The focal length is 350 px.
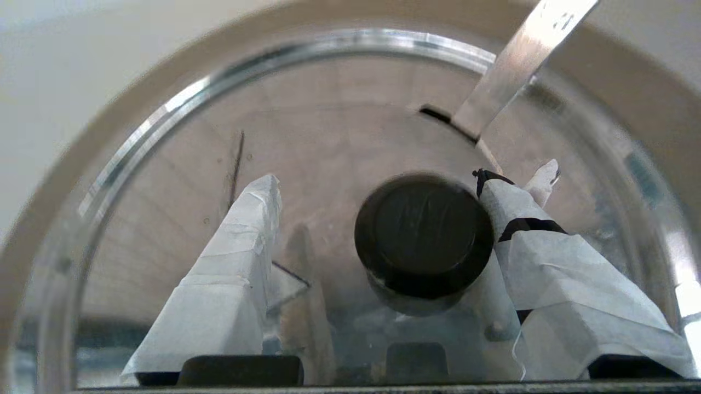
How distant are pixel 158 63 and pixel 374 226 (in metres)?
0.178

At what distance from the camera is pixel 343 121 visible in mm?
175

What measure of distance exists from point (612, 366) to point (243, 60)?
200 millimetres

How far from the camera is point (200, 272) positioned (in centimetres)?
8.1

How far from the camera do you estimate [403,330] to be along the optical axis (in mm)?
128

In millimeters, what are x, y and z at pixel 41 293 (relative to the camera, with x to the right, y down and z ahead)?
(-135, 41, 150)

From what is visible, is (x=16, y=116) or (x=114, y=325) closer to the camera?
(x=114, y=325)

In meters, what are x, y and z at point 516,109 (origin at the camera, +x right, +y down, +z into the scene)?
(0.076, -0.041, 0.163)

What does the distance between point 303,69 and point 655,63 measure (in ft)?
0.563

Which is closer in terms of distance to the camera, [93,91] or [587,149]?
[587,149]

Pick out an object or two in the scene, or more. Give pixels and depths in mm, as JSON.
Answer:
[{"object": "lid", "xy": [339, 126], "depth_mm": 174}]

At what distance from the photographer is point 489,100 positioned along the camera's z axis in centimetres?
14.9

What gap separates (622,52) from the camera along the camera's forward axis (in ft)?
0.552

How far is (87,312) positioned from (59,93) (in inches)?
5.82

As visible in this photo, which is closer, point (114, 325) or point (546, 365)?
point (546, 365)

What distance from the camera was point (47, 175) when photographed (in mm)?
180

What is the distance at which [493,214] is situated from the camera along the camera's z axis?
0.110m

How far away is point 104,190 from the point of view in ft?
0.557
